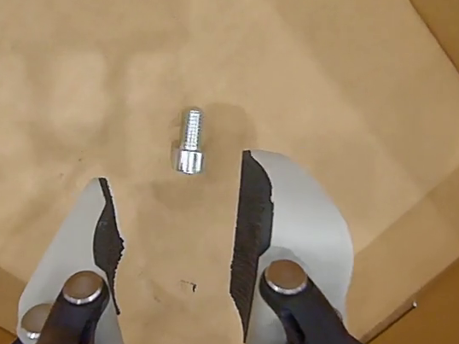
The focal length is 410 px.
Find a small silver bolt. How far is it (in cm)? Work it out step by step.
Location: (191, 139)
Opposite edges: (188, 109), (188, 174)
Apparent span = 174 - 109 = 65 px
Real span ≈ 2.3 cm
Depth = focal length * real span / apparent span = 410 * 2.3 / 65 = 14.5 cm
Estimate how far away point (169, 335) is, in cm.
18.6
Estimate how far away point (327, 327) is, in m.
0.079
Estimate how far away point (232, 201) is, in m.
0.163
